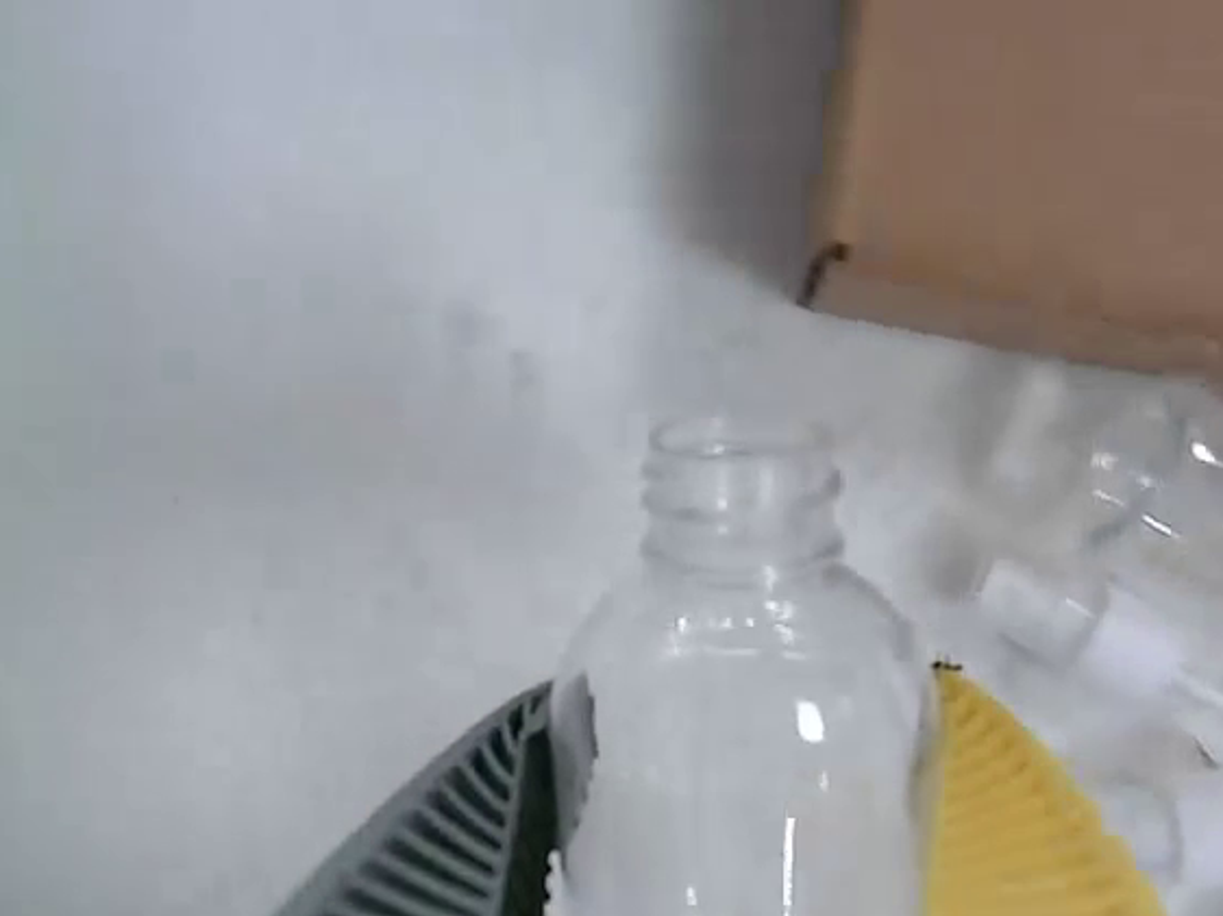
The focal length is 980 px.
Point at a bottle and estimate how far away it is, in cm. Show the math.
Location: (743, 706)
Edge pixels: (551, 732), (919, 732)
Size in the image = 919 - 551 = 368 px
Real size ≈ 4.1 cm
Distance from the camera = focal length × real size / size in the image = 980 × 4.1 / 368 = 10.9 cm
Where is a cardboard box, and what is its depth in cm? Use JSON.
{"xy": [1121, 183], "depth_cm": 21.0}
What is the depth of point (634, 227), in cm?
21.2
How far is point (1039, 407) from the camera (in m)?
0.21
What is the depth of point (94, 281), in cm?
21.0
